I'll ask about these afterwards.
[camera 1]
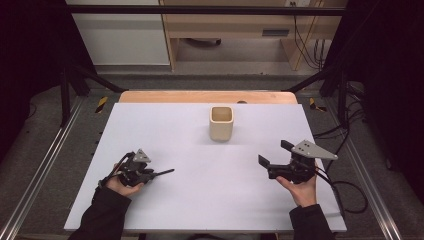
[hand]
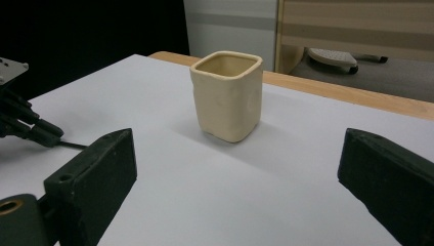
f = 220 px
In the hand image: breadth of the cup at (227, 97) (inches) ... 3.8
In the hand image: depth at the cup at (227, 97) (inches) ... 10.7
